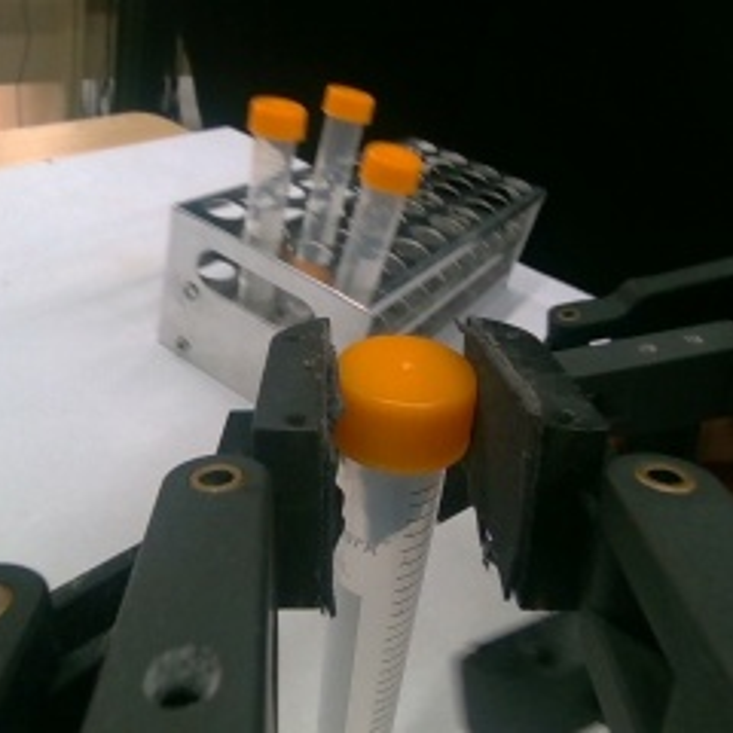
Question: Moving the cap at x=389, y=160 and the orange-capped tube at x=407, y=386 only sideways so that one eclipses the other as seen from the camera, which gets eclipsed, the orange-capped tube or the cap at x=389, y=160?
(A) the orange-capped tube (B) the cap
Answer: B

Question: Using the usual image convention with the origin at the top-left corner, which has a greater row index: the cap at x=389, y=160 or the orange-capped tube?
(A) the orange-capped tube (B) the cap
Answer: A

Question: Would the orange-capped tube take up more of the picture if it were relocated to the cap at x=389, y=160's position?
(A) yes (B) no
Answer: B

